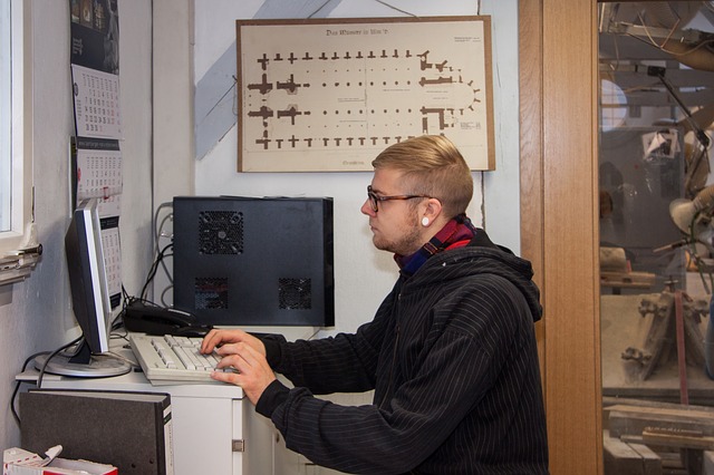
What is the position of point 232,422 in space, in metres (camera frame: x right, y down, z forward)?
(-0.24, 0.35, 1.63)

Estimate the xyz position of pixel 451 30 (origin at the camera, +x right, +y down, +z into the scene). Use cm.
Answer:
(29, -64, 266)

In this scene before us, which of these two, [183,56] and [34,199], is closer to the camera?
[34,199]

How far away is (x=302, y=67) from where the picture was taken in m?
2.69

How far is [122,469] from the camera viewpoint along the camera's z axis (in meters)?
1.47

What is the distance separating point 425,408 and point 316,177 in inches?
50.4

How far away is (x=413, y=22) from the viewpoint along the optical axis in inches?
105

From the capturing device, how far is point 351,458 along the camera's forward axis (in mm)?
1612

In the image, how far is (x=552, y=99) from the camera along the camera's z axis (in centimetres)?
263

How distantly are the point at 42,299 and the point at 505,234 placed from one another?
4.60 feet

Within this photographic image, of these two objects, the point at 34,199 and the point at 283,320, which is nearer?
the point at 34,199

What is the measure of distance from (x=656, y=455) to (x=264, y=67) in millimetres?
1768

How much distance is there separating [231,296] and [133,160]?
53 centimetres

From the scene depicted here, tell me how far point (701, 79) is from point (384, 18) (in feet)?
3.30

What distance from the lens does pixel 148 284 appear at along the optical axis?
8.83 ft

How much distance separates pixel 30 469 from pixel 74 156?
879 millimetres

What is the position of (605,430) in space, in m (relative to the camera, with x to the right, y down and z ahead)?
(0.79, 0.61, 2.72)

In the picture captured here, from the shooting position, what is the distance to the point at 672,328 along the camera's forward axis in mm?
2721

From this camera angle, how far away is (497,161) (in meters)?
2.67

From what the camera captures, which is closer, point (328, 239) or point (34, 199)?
point (34, 199)

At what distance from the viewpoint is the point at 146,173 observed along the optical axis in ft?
8.77
